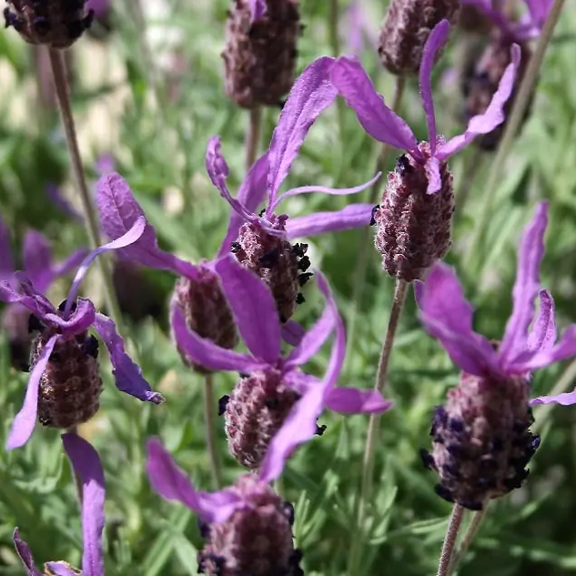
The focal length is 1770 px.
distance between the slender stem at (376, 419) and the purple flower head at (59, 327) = 52 millimetres.
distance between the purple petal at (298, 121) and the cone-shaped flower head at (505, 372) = 48 millimetres.
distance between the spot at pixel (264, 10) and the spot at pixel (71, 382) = 73 millimetres.
